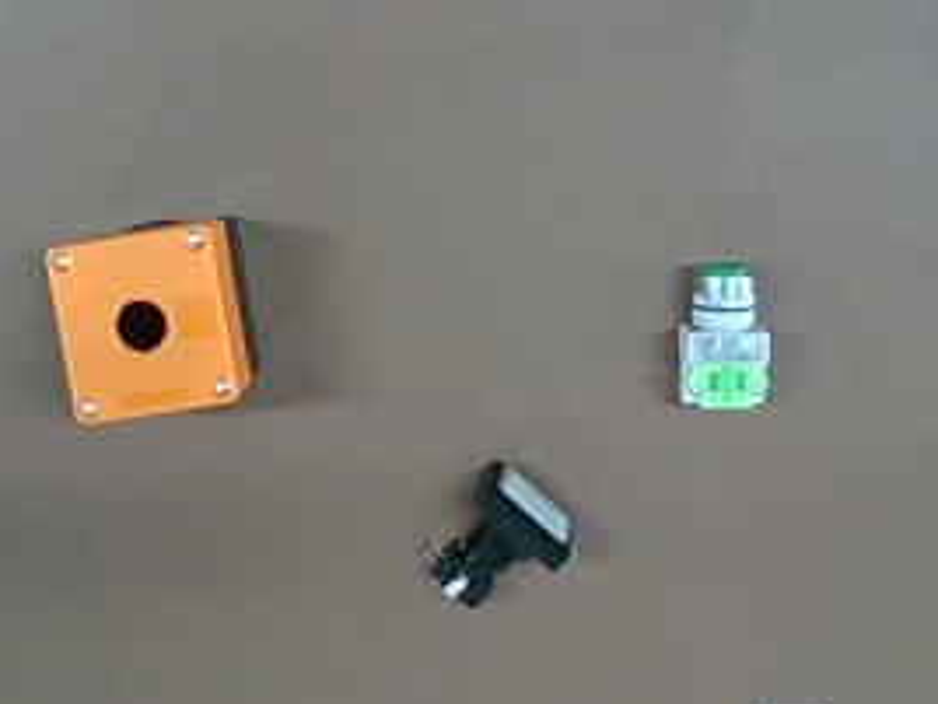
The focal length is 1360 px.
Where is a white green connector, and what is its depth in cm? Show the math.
Pixel: (726, 341)
Edge pixels: (724, 264), (724, 408)
Apparent size = 408 - 264 = 144 px
Real size: about 6.4 cm
Distance = focal length * real size / apparent size = 1360 * 6.4 / 144 = 60.4 cm
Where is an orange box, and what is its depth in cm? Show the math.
Pixel: (148, 306)
Edge pixels: (60, 336), (247, 306)
Apparent size = sqrt((247 - 60)^2 + (336 - 306)^2) = 189 px
Real size: about 8.0 cm
Distance = focal length * real size / apparent size = 1360 * 8.0 / 189 = 57.6 cm
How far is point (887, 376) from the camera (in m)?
0.630
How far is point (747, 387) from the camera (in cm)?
60.5
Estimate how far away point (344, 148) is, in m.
0.624
